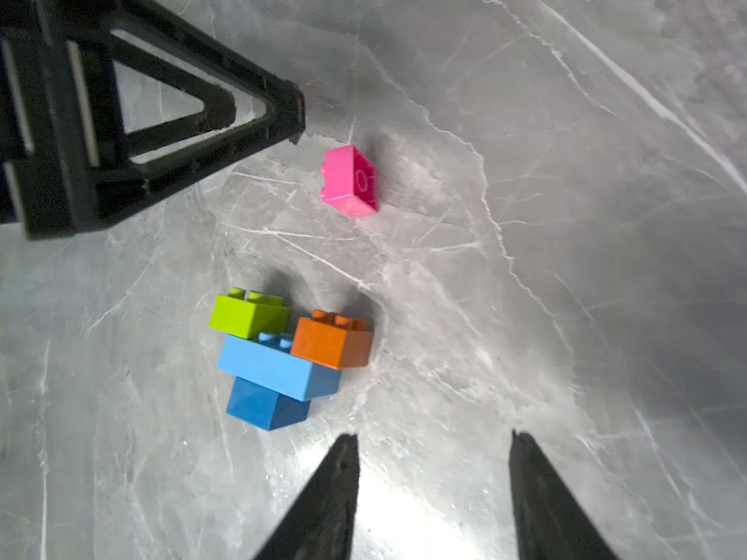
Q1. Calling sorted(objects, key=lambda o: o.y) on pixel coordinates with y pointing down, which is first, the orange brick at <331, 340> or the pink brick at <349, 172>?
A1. the pink brick

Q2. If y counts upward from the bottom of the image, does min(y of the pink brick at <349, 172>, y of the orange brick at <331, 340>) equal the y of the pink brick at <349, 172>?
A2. no

